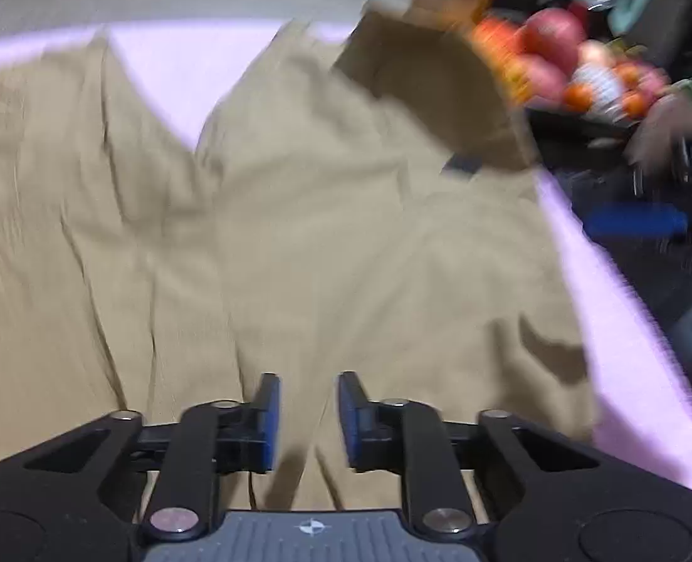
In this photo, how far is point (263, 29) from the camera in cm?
47.7

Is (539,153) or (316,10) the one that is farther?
(316,10)

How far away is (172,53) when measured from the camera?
40.5 centimetres

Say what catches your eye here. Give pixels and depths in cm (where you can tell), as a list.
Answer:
- pink cloth (618, 333): 30.9 cm
- trousers (73, 232)

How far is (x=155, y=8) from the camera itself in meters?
1.329

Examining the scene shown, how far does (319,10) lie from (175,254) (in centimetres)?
166.2

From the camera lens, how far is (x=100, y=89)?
0.311 m

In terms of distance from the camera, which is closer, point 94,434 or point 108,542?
point 108,542

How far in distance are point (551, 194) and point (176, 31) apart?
42.4cm

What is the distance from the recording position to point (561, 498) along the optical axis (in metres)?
0.062

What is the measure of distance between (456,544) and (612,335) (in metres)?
0.308

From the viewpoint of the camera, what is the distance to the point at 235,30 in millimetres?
464

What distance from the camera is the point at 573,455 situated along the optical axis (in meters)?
0.076

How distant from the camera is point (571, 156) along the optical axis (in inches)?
18.07

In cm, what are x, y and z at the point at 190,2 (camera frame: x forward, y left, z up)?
(141.1, 55.0, 101.7)

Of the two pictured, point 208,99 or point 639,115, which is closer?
point 208,99

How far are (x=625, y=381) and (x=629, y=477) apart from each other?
0.265m

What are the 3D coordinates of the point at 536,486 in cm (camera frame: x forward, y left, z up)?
(6.6, -3.1, -3.3)
